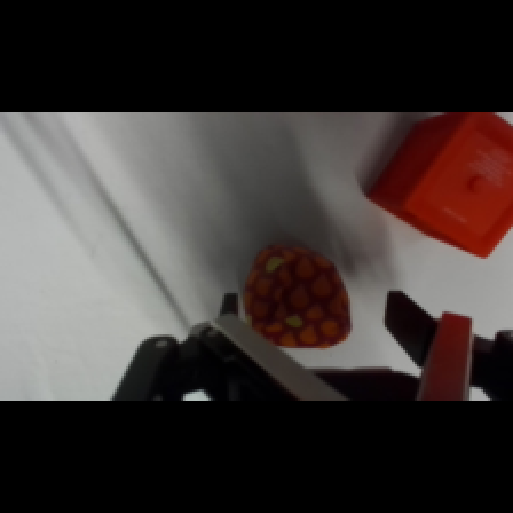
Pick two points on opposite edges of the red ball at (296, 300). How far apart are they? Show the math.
Real span: about 6.1 cm
Edges: (296, 248), (296, 346)
Span in pixels = 346 - 248 = 98 px
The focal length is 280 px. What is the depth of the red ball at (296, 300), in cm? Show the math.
Depth = focal length * real span / span in pixels = 280 * 6.1 / 98 = 17.4 cm
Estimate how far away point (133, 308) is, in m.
0.210
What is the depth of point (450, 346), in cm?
9.2
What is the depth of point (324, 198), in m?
0.186
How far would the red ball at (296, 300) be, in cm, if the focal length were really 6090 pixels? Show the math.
Depth = focal length * real span / span in pixels = 6090 * 6.1 / 98 = 379.1 cm
